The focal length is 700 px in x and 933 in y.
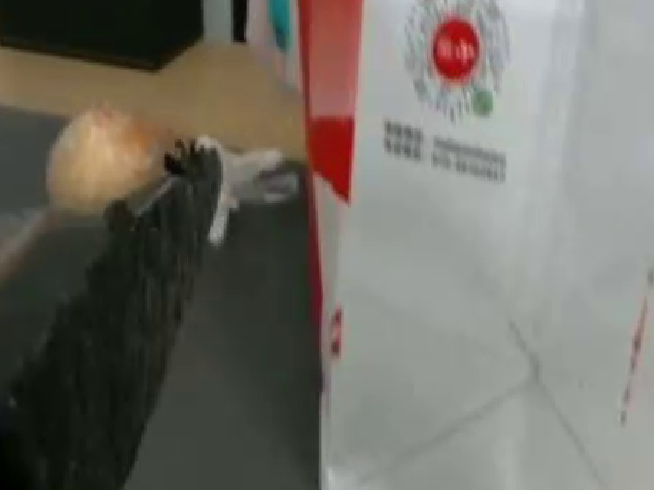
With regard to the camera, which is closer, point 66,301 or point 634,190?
point 66,301

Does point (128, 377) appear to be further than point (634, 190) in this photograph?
No

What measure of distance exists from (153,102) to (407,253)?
0.518 metres

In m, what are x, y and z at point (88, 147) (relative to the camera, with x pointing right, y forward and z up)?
(-0.184, 0.594, 0.059)

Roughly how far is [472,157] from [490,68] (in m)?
0.031

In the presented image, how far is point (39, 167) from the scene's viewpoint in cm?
67.1

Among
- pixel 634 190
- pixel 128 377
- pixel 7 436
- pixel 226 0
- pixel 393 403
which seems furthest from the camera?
pixel 226 0

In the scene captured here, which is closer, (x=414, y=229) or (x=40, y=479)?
(x=40, y=479)

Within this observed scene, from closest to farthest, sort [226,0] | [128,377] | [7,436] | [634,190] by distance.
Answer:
[7,436] < [128,377] < [634,190] < [226,0]

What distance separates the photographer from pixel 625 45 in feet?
0.857

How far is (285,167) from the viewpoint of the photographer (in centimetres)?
67.2

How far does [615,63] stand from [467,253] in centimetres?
9.3

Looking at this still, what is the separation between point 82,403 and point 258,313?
0.432 m

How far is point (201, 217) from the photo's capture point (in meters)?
0.122

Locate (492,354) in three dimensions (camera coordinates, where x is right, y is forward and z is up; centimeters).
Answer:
(7.8, 32.4, -3.9)

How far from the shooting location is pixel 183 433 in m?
0.439

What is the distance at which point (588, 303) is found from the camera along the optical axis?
29.9 cm

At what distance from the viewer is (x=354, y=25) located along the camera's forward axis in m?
0.315

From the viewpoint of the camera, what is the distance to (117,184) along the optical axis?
1.950 feet

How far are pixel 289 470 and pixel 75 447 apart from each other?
34.0cm

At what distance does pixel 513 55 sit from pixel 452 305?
0.094 metres

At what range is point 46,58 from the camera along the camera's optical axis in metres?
0.867

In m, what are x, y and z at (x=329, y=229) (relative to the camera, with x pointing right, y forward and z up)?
(0.003, 0.357, 0.006)
